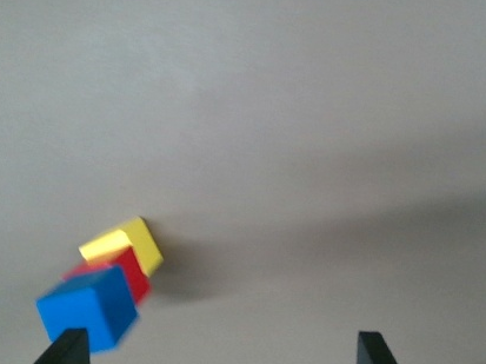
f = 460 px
Q: hand lined up w/ the red block near <140, 279> to within 5 cm? Return a boolean.
A: false
Q: How far are the tips of the gripper jaws from the yellow cube near <126, 242>?
A: 27.8 cm
Q: Looking at the gripper, is the blue block near <88, 306> off to its left or its right?
A: left
Q: Along the direction of approach, how far does the red block near <140, 279> lie ahead of the tips?
A: 23.9 cm
